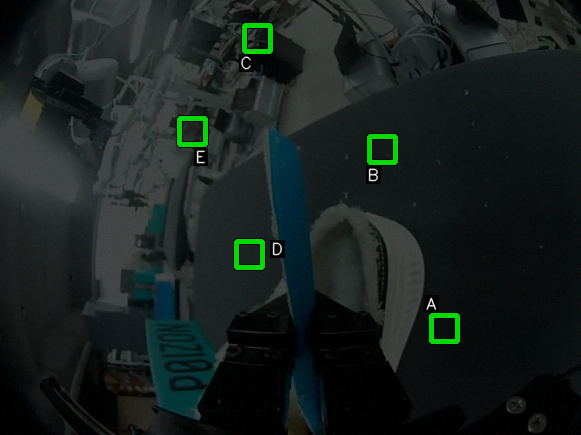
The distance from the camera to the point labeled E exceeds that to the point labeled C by 1902 mm.
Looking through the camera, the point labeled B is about 163 mm away.
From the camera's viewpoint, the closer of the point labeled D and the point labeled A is the point labeled A.
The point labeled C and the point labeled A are 2167 mm apart.
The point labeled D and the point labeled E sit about 3784 mm from each other.
